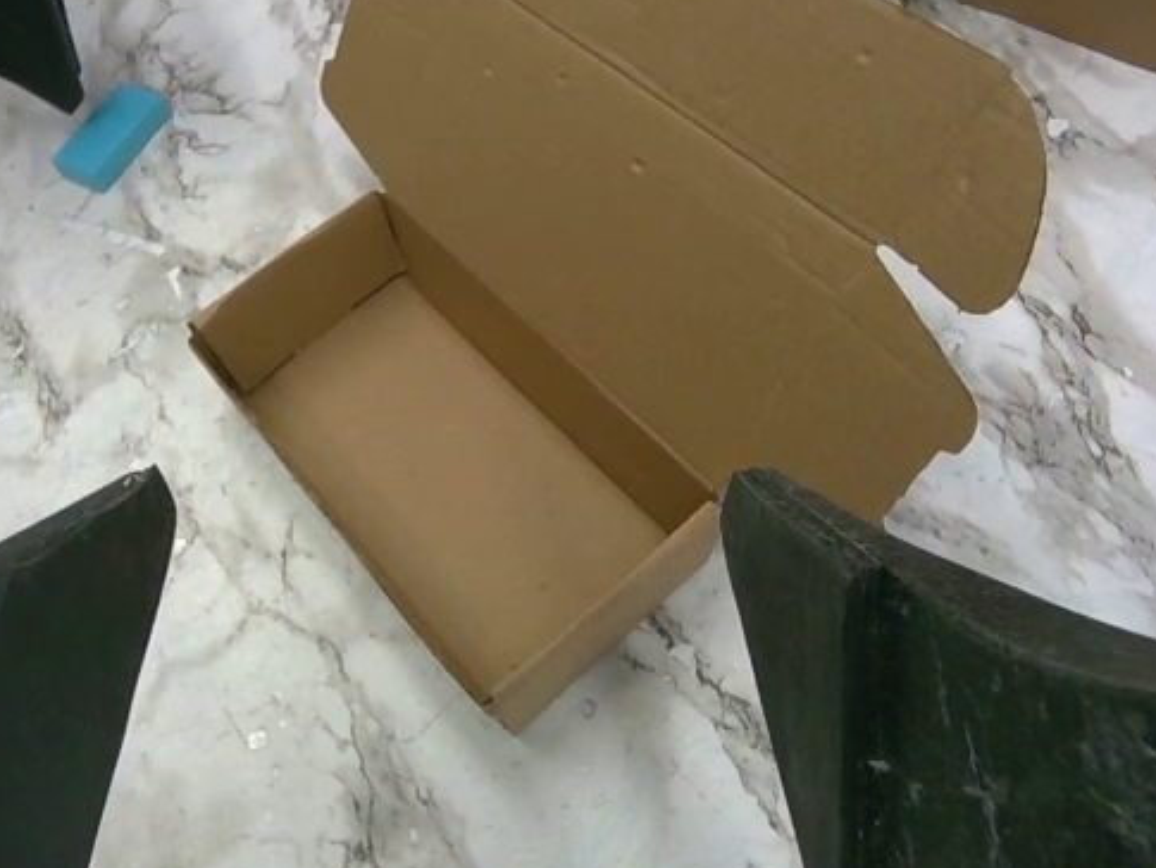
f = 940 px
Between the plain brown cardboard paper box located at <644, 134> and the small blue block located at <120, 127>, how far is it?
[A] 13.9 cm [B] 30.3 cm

[B] 30.3 cm

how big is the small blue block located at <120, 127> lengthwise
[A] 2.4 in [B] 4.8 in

[A] 2.4 in

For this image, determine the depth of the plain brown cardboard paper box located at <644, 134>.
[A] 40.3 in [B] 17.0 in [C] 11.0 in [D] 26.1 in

[C] 11.0 in

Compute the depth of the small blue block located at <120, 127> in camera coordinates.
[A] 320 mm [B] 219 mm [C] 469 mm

[C] 469 mm

